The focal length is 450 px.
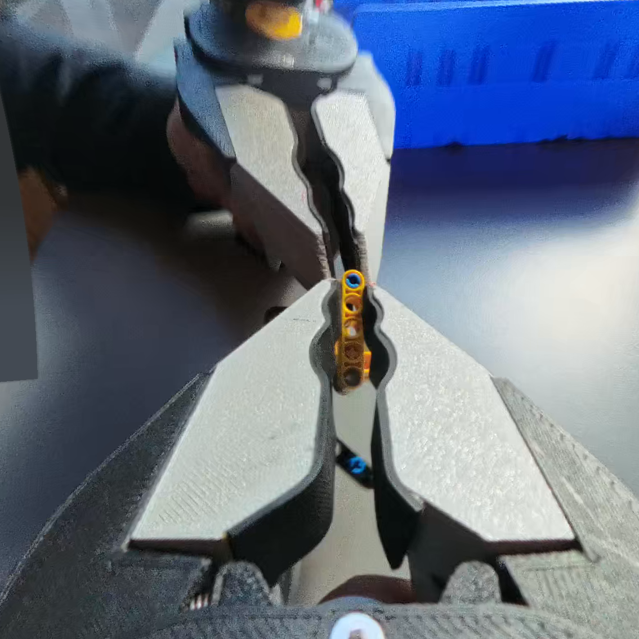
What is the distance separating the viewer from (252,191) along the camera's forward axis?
0.551 feet

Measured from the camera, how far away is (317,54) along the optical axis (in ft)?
0.671

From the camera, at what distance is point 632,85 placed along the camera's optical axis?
1.070 ft

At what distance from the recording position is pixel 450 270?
27.7cm

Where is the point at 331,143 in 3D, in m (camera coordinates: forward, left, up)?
(0.184, -0.006, 0.070)

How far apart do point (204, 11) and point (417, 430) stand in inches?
8.29

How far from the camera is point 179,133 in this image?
253mm

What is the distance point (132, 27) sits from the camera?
3.099 metres

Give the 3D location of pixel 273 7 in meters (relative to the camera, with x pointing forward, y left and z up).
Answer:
(0.217, 0.020, 0.144)

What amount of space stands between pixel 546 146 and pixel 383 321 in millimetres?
338

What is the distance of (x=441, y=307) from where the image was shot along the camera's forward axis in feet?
0.843

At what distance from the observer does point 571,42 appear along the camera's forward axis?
30.4 centimetres

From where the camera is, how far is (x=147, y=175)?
32.9cm

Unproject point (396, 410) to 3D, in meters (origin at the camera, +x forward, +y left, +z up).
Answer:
(0.085, -0.015, -0.018)
